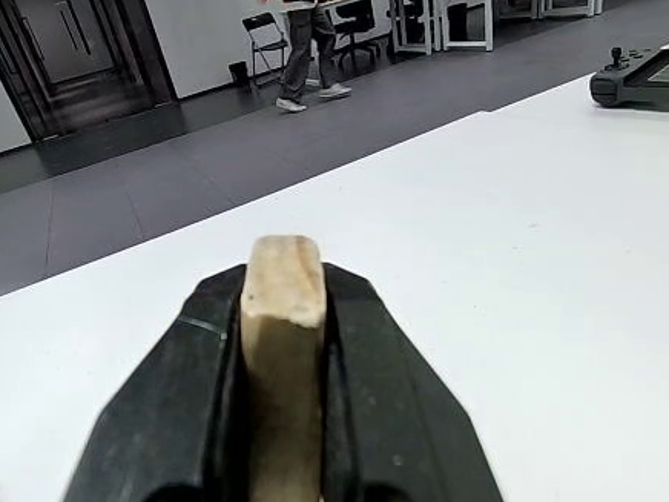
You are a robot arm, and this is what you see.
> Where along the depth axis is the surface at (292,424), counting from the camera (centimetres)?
7.0 centimetres
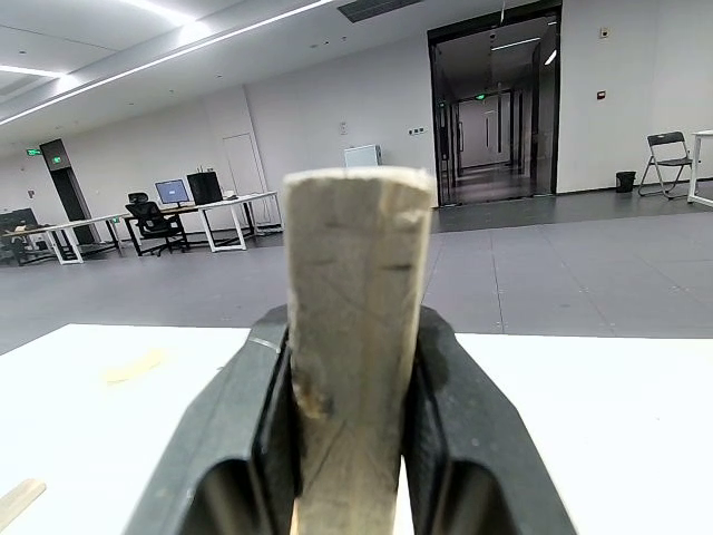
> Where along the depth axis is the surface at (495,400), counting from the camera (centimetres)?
5.9 centimetres
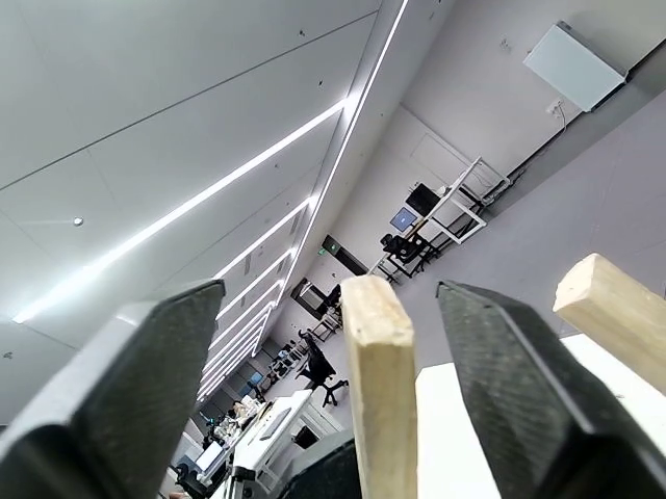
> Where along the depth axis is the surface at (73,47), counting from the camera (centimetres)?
150.7 centimetres
